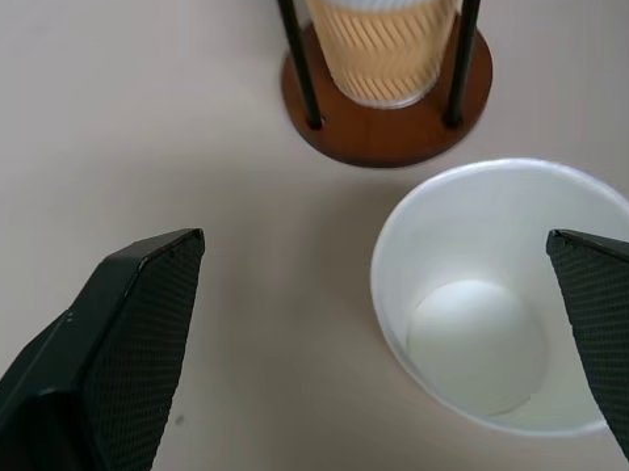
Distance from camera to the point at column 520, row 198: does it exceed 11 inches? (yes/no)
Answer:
no
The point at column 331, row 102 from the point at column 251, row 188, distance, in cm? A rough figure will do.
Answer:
~6 centimeters
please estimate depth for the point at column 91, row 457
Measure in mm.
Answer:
~63 millimeters
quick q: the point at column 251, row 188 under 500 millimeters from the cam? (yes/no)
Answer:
yes
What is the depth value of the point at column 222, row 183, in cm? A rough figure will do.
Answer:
~25 centimeters
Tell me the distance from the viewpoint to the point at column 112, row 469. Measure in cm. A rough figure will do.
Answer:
~7 centimeters
